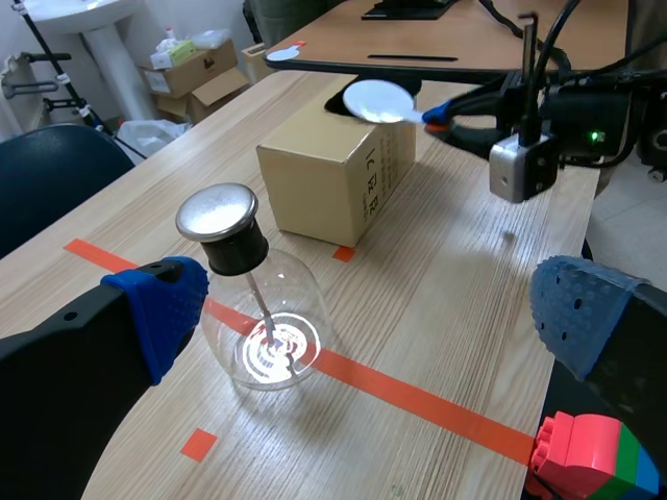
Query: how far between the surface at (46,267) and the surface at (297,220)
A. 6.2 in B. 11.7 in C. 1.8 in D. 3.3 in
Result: B
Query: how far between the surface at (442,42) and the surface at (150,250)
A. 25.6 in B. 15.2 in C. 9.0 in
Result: A
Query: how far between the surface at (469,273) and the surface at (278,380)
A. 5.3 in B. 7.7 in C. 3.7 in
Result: B
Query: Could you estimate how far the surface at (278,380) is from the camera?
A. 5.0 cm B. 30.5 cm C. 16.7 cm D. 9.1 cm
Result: B
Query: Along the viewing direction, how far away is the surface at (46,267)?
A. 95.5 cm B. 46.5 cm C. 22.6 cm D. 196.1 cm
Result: B
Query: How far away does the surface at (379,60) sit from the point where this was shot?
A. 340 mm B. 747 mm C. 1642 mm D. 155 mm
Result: B
